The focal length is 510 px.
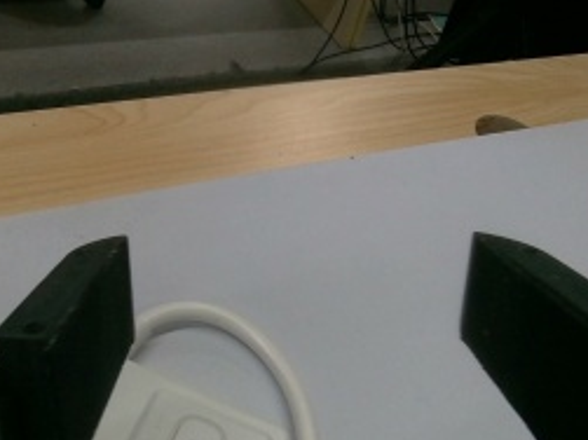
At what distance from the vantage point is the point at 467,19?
1.388 m

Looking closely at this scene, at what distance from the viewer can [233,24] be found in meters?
1.615

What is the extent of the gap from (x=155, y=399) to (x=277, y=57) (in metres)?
1.494

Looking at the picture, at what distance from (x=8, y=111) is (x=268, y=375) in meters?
1.216

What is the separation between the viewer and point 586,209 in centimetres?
29.7

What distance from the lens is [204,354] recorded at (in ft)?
0.613

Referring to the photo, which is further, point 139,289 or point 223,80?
point 223,80

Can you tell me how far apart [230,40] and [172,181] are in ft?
4.551

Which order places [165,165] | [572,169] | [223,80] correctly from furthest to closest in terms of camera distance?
1. [223,80]
2. [572,169]
3. [165,165]

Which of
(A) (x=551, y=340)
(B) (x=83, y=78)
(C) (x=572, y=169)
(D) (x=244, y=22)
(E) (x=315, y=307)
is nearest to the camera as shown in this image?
(A) (x=551, y=340)

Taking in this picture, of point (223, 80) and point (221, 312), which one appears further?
point (223, 80)

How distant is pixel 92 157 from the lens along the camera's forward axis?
269 mm

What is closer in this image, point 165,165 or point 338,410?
point 338,410

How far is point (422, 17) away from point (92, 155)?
172.5cm

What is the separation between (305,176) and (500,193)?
0.109 m

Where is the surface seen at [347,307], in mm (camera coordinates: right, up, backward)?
(22, -37, -217)

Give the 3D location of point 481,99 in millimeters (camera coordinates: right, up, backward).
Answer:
(136, 88, -392)

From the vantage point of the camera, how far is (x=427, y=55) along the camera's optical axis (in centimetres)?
150.4

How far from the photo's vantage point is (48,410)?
0.064m

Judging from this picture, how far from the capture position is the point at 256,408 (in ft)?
0.576

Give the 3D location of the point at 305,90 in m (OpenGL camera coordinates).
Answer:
(0.007, 0.089, -0.354)

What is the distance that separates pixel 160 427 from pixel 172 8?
1689mm

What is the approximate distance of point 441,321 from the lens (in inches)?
8.77
